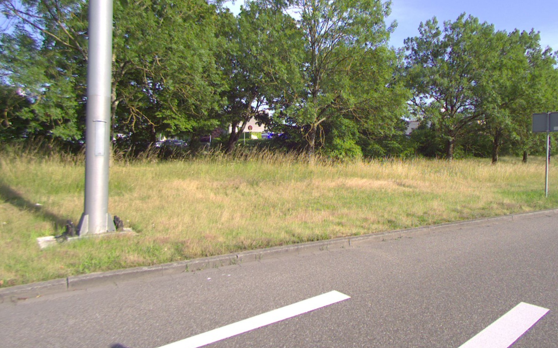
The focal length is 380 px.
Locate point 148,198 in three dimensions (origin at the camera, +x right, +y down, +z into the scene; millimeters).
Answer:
(-3090, 546, 9102)

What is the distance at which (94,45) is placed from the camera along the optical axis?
19.7 ft

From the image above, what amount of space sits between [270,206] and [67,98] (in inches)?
524

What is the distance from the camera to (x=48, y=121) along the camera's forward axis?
35.4 ft

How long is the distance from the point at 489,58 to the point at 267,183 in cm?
2111

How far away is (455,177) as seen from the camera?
17.5 m

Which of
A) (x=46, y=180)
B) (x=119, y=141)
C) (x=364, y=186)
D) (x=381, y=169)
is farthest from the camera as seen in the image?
(x=119, y=141)

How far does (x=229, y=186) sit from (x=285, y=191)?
64.9 inches

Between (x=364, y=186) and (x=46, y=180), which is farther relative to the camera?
(x=364, y=186)

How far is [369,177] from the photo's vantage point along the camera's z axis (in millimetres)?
15323

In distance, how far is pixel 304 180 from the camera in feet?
42.6

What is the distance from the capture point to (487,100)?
23712mm

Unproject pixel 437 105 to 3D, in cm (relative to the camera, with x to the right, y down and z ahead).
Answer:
(1056, -443, 2437)

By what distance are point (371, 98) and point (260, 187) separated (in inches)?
369

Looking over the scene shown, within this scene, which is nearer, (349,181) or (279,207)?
(279,207)

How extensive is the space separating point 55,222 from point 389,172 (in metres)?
12.6

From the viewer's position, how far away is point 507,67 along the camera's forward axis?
92.5 ft

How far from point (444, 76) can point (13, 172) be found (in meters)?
28.0

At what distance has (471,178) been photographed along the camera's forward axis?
1806 cm

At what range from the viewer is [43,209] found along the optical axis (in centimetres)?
782

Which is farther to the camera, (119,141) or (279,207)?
(119,141)

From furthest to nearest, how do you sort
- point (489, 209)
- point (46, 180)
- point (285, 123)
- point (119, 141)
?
point (285, 123)
point (119, 141)
point (46, 180)
point (489, 209)

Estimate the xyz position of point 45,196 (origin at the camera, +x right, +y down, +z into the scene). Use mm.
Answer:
(-5311, 489, 8855)
